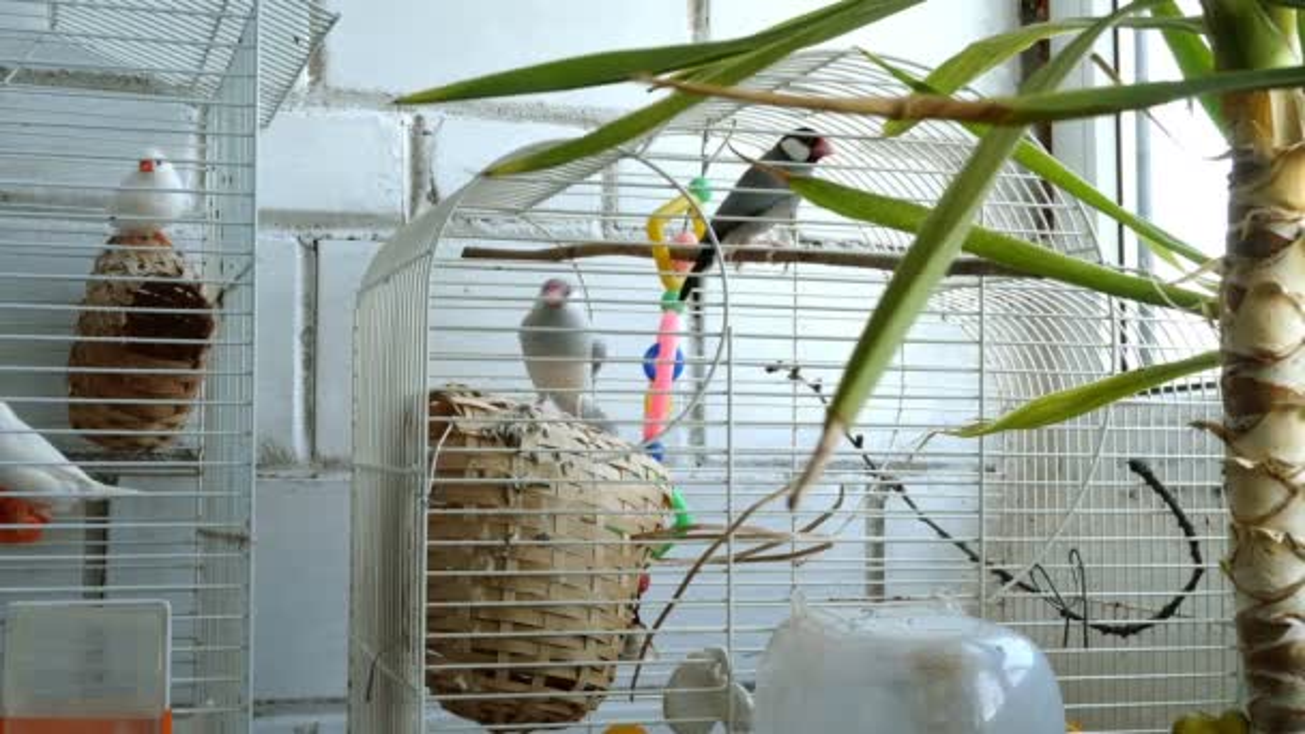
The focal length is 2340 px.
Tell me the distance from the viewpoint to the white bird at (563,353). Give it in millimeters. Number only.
1631
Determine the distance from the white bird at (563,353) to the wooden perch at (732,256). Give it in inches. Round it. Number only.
5
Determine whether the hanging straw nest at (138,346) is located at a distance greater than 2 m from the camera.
No.
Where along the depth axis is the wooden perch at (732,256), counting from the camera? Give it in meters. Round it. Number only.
1.63
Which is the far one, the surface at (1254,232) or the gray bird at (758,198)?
gray bird at (758,198)
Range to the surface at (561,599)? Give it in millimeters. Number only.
1517
